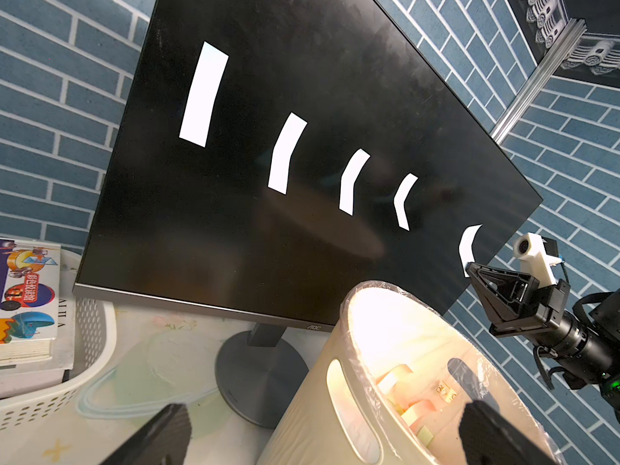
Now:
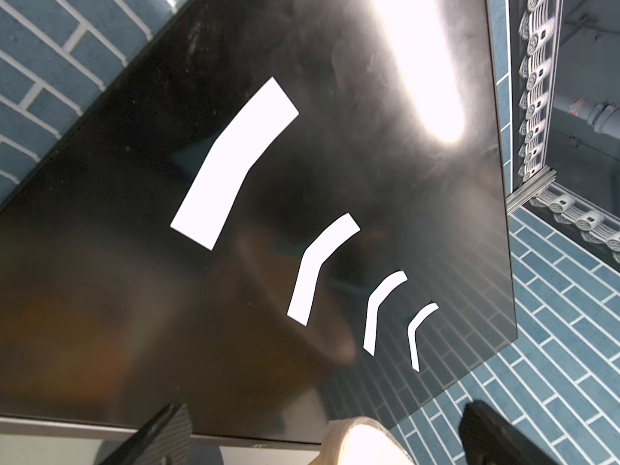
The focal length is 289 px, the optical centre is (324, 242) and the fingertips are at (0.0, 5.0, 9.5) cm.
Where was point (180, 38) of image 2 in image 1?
[153, 42]
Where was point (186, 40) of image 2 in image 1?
[156, 41]
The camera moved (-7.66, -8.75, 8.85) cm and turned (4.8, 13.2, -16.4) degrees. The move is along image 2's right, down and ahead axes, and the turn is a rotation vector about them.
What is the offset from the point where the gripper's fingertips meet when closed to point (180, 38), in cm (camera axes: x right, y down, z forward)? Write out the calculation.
Match in image 1: (153, 42)
Lens distortion: small, but non-square pixels can throw off triangulation
Depth by eye ≈ 10.5 cm
Right of the camera ≈ -5.2 cm
Down from the camera ≈ -7.0 cm
Offset = (right, down, depth) - fingertips = (-5.2, -7.0, 10.5) - (0.0, 5.0, 9.5) = (-5.2, -12.0, 1.0) cm
If I closed now, would that point be between the fingertips? no
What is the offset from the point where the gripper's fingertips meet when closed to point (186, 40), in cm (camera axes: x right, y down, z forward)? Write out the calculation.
Match in image 1: (156, 41)
Lens distortion: small, but non-square pixels can throw off triangulation
Depth by eye ≈ 10.5 cm
Right of the camera ≈ -5.0 cm
Down from the camera ≈ -6.9 cm
Offset = (right, down, depth) - fingertips = (-5.0, -6.9, 10.5) - (0.0, 5.0, 9.5) = (-5.0, -11.9, 1.0) cm
If I closed now, would that point be between the fingertips? no
